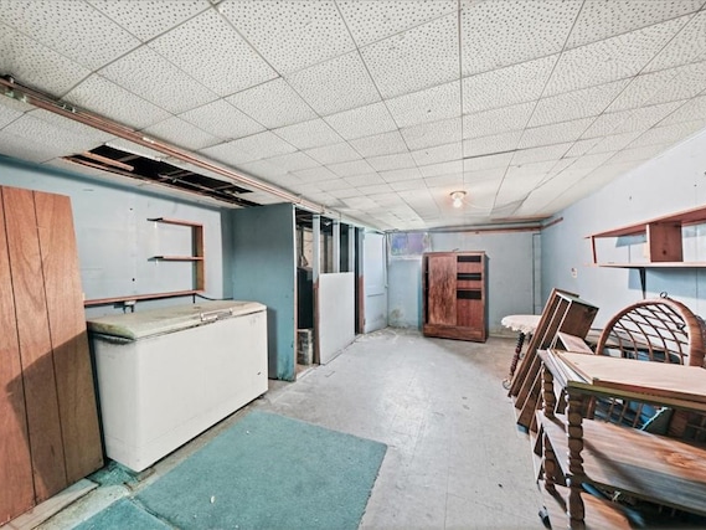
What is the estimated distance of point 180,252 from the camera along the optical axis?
9.82 feet

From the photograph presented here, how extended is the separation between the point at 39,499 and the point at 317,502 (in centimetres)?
173

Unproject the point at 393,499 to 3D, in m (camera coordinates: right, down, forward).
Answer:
(0.24, 1.46, 1.73)

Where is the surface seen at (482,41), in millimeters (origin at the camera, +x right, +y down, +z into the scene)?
(499, -879, 1114)

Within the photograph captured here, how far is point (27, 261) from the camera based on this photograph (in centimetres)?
171

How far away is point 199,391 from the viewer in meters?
2.25

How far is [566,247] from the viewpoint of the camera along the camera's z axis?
4432 millimetres

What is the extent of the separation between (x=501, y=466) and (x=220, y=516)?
1.91m

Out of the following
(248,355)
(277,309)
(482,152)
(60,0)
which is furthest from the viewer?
(277,309)

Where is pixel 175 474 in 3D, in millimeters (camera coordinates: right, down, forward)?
(-1258, 1475, 1847)

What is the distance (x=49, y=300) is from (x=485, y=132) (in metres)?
3.23

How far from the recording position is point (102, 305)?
227cm

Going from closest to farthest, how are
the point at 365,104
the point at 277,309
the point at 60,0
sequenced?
the point at 60,0 < the point at 365,104 < the point at 277,309

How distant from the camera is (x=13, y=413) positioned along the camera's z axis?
5.06ft

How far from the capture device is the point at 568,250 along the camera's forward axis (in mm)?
4348

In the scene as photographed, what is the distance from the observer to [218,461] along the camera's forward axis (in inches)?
78.3

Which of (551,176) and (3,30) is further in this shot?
(551,176)

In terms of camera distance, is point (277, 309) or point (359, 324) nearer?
point (277, 309)

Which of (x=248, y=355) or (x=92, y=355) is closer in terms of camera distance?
(x=92, y=355)

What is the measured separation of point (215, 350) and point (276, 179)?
175cm

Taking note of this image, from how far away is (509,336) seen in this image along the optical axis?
5.72 metres

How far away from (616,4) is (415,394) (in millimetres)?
3212

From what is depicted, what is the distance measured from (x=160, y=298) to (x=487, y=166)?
348 centimetres
